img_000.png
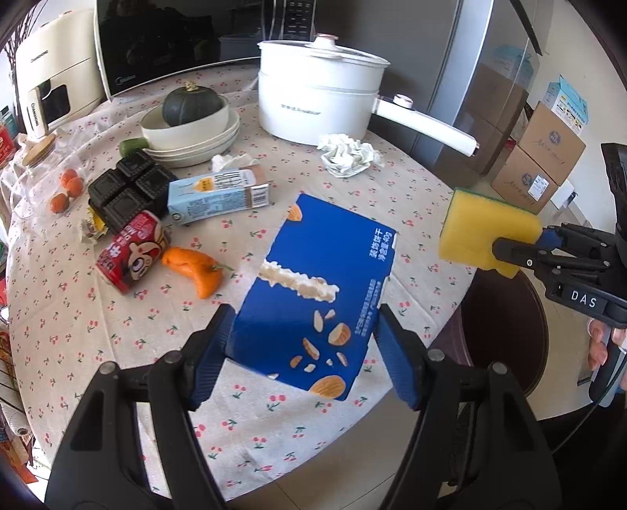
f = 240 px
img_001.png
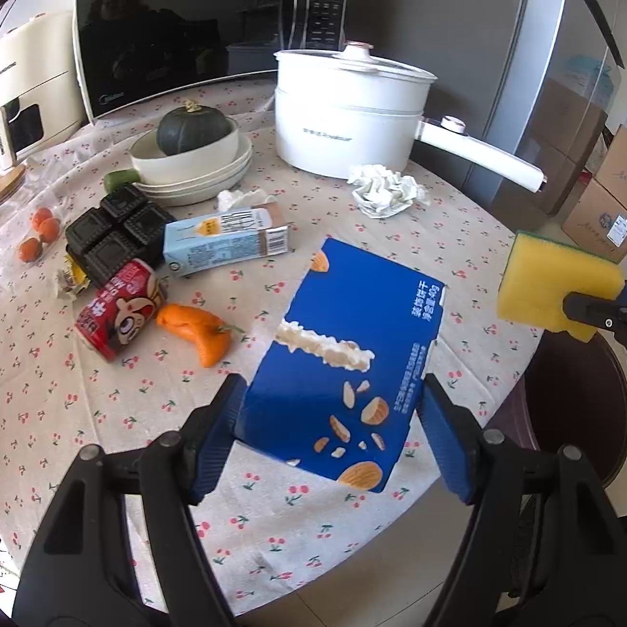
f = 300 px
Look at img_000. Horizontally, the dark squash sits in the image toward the left.
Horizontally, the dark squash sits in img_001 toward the left.
